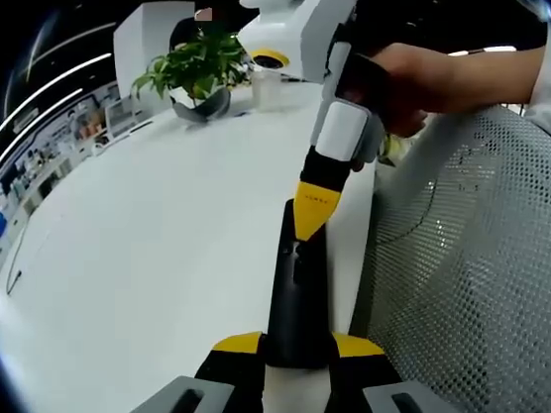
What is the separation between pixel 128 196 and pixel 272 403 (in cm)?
34.5

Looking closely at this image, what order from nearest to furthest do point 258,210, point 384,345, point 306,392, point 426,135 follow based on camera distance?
point 306,392
point 384,345
point 426,135
point 258,210

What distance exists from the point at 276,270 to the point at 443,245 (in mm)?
120

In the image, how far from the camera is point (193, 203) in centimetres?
24.4

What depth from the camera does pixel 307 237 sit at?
0.146 metres

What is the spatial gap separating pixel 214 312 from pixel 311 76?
193mm

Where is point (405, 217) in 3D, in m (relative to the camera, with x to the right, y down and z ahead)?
(0.114, 0.007, 0.158)

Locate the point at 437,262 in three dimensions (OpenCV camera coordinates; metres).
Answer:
(0.108, 0.036, 0.106)

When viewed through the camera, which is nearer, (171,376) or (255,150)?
(171,376)

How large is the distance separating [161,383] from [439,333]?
0.614 ft

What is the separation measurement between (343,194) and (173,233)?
0.193m

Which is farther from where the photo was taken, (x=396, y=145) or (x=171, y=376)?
(x=396, y=145)

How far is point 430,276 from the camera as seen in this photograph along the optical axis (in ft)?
0.352

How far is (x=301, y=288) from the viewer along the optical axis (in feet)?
0.410

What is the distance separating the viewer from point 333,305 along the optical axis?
131 millimetres

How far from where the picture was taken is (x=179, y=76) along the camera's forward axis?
19.43 inches

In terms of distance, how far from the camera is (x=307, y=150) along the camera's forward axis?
0.332m

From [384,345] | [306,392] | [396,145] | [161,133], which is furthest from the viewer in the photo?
[396,145]

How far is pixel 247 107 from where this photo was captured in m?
0.651

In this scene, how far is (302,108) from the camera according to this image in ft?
1.904

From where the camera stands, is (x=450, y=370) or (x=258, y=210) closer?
(x=450, y=370)

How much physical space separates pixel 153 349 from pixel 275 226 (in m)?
0.156

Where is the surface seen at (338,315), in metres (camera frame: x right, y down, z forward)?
(0.042, 0.074, 0.124)
